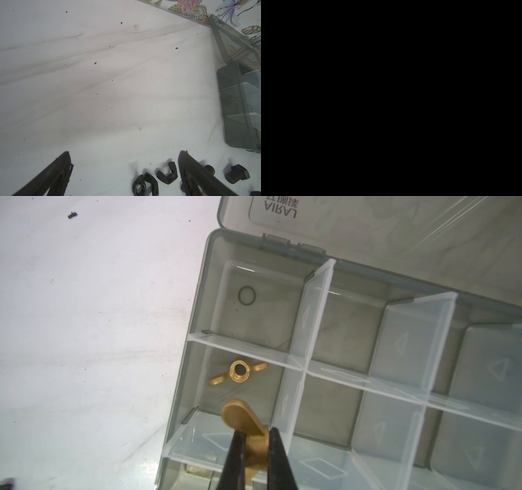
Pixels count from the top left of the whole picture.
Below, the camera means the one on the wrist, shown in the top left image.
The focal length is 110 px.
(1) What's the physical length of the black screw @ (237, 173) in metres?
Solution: 0.045 meters
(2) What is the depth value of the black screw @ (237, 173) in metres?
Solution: 0.216 meters
